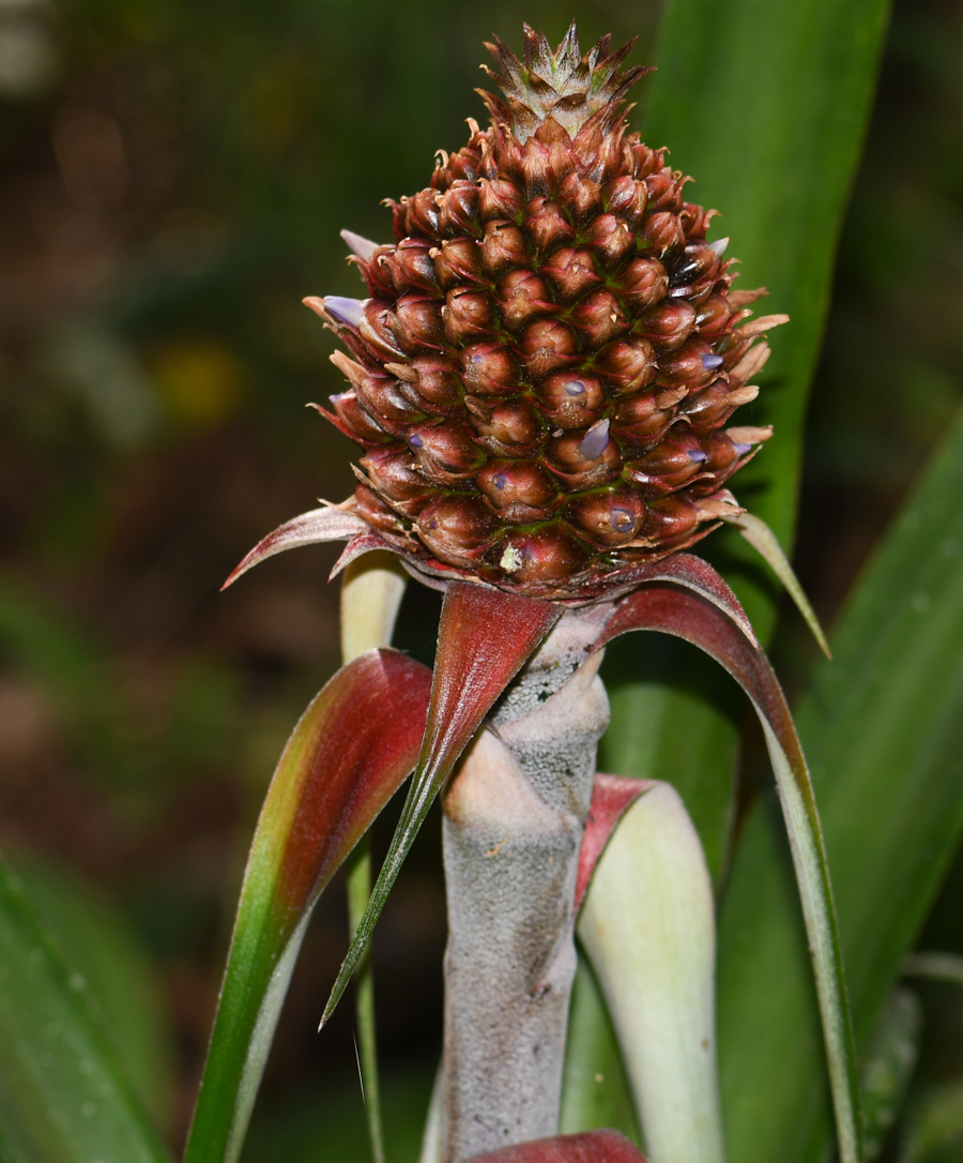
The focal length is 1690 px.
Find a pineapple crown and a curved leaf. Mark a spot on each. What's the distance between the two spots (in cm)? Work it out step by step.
Pineapple crown: at (558, 84), depth ≈ 28.5 cm
Curved leaf: at (455, 714), depth ≈ 26.5 cm
Gap in the image plane ≈ 10.6 cm
Depth gap = 28.5 − 26.5 = 2.0 cm
Straight-line distance = √(gap in the image plane² + depth gap²) = √(10.6² + 2.0²) = 10.8 cm
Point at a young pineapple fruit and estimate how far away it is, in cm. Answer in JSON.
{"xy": [547, 346], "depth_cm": 27.2}
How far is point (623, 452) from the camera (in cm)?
28.3
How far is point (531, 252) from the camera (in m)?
0.28
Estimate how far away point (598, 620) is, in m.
0.29
